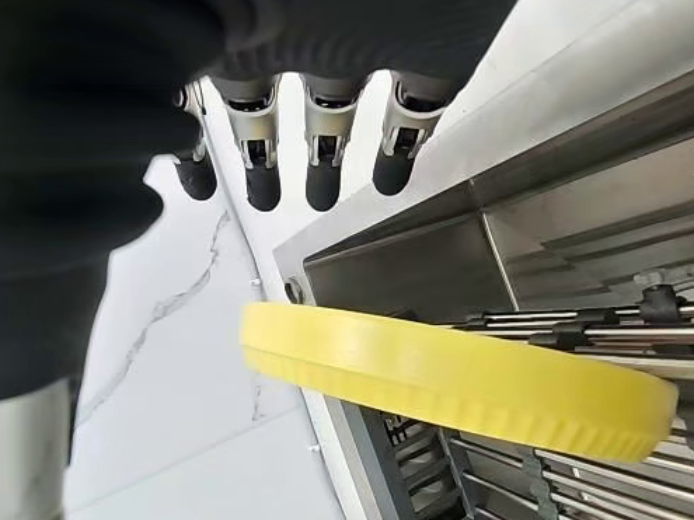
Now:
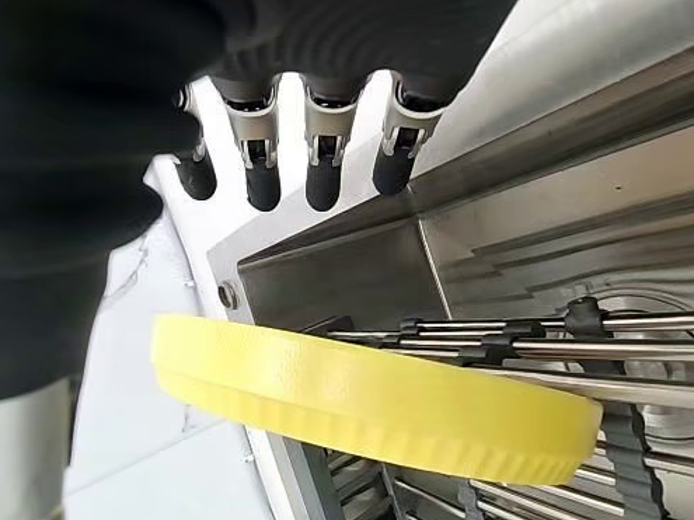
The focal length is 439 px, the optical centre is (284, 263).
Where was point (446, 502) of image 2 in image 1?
[518, 495]
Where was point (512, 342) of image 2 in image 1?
[584, 330]
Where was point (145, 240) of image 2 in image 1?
[213, 241]
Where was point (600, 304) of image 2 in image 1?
[679, 293]
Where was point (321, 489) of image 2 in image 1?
[389, 477]
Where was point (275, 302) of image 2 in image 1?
[340, 296]
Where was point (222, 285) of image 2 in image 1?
[288, 281]
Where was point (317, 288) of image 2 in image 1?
[381, 282]
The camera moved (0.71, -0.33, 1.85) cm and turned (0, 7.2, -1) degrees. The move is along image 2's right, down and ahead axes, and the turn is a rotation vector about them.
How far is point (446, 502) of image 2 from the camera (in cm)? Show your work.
Same point in image 1: (518, 495)
Lens distortion: small
Corrected for the turn = (518, 495) rotated by (0, -7.2, 1) degrees = (448, 486)
Disparity in y = 486 - 502 = -16 px
Pixels from centre = 486 - 263 = 223 px
Depth = (focal length × move down - pixels from centre × move ahead) / disparity = (439 × (-0.33) - 223 × 1.85) / (-16) = (-144.87 - 412.55) / (-16) = -557.42 / (-16) = 34.8 cm
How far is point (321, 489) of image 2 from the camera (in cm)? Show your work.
Same point in image 1: (389, 477)
Lens distortion: small
Corrected for the turn = (389, 477) rotated by (0, -7.2, 1) degrees = (328, 474)
Disparity in y = 474 - 489 = -15 px
Pixels from centre = 474 - 263 = 211 px
Depth = (focal length × move down - pixels from centre × move ahead) / disparity = (439 × (-0.33) - 211 × 1.85) / (-15) = (-144.87 - 390.35) / (-15) = -535.22 / (-15) = 35.7 cm
